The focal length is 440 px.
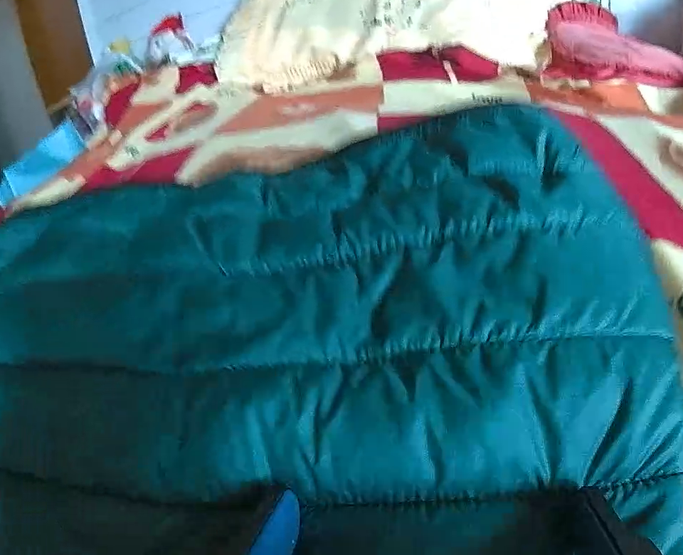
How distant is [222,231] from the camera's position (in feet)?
0.558

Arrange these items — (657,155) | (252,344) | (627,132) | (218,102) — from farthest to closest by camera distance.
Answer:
(218,102), (627,132), (657,155), (252,344)

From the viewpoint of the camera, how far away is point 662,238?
236 mm

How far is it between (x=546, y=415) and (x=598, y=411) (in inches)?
0.63

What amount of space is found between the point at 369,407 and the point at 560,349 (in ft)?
0.183

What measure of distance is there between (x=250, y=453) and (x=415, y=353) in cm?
5.3

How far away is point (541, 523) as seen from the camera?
89 millimetres

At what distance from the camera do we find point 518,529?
0.089m

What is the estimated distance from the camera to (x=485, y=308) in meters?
0.121

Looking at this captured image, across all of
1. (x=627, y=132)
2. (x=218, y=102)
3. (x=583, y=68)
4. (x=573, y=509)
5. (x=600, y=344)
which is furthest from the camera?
(x=218, y=102)

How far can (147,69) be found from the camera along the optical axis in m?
0.942

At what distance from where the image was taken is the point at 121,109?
91.9 centimetres

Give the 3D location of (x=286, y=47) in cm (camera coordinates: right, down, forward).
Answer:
(-14.4, -52.2, 89.0)

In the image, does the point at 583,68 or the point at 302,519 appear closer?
the point at 302,519

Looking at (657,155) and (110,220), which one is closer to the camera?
(110,220)

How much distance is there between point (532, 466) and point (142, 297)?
14.3 cm

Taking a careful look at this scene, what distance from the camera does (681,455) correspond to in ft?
0.295

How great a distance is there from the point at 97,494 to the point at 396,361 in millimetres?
106

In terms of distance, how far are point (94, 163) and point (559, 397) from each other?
0.841 meters

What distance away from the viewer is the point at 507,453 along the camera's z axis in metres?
0.097

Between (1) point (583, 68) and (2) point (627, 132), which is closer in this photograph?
(2) point (627, 132)

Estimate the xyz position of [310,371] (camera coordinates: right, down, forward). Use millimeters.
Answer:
(-9, 26, 120)

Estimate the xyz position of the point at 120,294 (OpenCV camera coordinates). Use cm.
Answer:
(-8.8, 0.2, 15.9)
